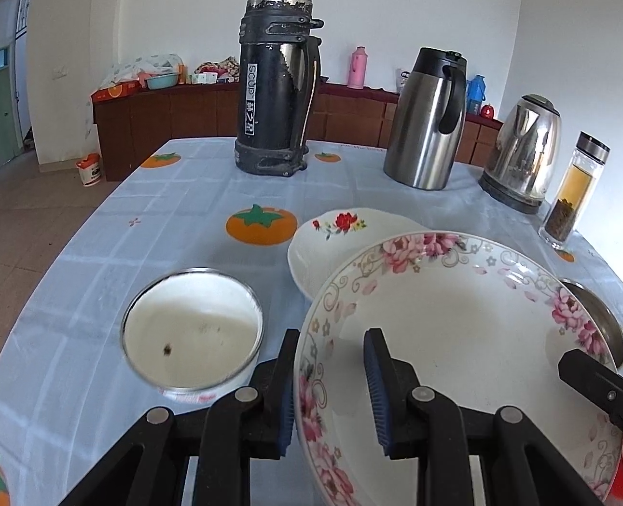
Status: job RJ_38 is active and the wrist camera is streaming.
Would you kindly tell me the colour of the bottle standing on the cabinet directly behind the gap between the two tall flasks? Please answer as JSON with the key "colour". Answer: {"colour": "pink"}
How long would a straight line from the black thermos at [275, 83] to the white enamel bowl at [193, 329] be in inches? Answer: 14.1 inches.
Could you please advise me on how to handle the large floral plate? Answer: Grip it gently but securely by the rim and keep it from knocking against other items, as it may chip or break.
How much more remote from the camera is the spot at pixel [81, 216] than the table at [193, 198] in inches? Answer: 53.1 inches.
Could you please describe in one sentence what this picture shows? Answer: Black gripper fingers are beside a large floral plate over a cloth-covered table with flasks, a kettle and other dishes, with a brown cabinet against the wall behind.
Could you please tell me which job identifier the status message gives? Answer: The job identifier given is RJ_38.
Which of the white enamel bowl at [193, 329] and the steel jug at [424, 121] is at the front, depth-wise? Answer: The white enamel bowl.
